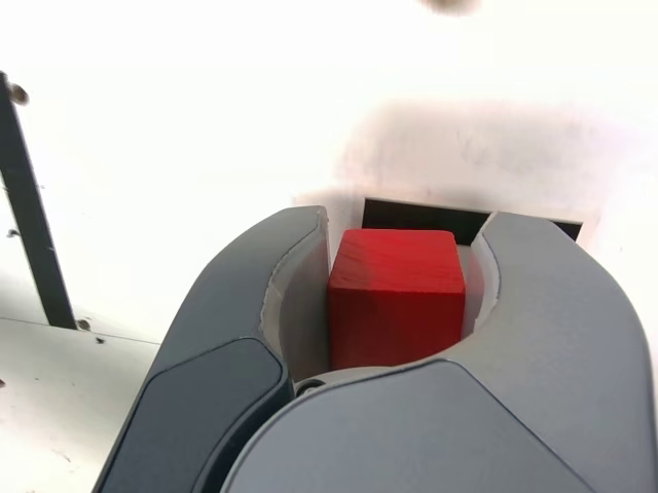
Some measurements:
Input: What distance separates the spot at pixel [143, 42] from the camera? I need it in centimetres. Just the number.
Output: 17.0
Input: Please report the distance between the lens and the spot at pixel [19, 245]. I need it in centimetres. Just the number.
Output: 22.8
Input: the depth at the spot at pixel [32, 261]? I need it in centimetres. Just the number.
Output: 23.1
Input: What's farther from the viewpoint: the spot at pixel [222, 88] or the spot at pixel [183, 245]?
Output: spot at pixel [183, 245]
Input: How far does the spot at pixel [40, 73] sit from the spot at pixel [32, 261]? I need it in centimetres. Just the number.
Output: 10.9
